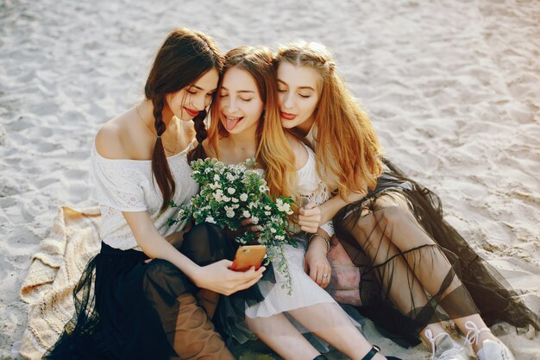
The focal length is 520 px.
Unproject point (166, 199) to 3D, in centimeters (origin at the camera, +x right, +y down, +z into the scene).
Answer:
(-62, 12, 310)

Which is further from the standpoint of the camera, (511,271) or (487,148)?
(487,148)

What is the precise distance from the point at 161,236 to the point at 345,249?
115 centimetres

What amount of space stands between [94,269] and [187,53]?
4.91 ft

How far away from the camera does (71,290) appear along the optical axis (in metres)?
3.59

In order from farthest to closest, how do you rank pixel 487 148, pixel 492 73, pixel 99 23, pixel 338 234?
pixel 99 23 > pixel 492 73 > pixel 487 148 > pixel 338 234

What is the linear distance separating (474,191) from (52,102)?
4.47 meters

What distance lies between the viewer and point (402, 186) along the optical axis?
3.55 m

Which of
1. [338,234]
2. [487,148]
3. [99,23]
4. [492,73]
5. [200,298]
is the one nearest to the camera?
[200,298]

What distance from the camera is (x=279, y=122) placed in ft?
10.8

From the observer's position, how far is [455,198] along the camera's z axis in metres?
4.35

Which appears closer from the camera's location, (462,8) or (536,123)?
(536,123)

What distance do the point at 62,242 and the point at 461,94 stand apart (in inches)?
170

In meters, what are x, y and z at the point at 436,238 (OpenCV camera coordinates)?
(1.10, 0.39, 3.46)

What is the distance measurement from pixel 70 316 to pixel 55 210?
122cm

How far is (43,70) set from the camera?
6.36 metres

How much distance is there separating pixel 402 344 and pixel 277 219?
1058mm

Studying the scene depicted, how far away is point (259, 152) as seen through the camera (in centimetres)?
336

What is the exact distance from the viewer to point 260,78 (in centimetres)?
311

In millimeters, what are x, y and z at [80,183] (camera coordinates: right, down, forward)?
(-1688, 31, 4652)

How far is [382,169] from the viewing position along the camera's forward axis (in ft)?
11.9

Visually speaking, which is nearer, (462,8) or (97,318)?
(97,318)

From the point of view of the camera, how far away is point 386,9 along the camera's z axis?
796 centimetres
